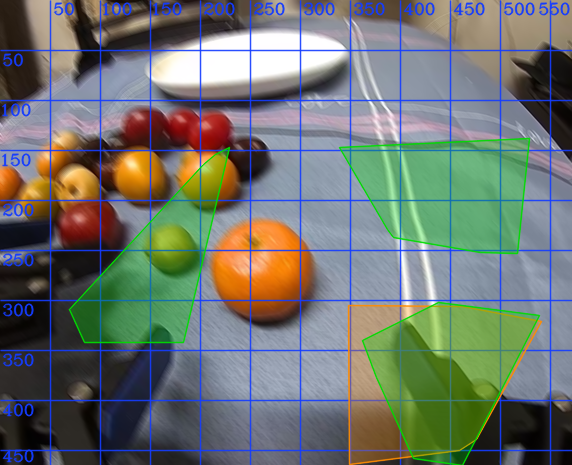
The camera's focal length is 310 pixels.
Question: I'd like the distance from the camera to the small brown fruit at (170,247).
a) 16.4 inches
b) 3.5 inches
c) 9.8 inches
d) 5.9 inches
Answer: d)

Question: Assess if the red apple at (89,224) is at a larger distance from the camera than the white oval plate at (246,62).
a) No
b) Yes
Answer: a)

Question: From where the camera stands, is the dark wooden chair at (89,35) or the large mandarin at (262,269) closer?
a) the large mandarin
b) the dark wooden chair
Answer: a)

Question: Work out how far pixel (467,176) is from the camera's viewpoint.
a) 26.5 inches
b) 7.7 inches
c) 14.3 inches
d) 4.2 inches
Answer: b)

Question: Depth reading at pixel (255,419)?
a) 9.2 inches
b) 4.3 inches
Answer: b)

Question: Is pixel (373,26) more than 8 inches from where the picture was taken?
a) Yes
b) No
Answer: a)

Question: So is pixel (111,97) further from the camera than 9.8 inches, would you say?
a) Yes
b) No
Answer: a)

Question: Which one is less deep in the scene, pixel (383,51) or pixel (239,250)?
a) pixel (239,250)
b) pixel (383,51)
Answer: a)

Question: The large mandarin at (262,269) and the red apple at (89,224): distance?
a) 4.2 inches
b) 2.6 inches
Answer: a)

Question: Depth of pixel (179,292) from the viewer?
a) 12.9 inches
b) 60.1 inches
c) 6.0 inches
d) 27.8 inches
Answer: c)

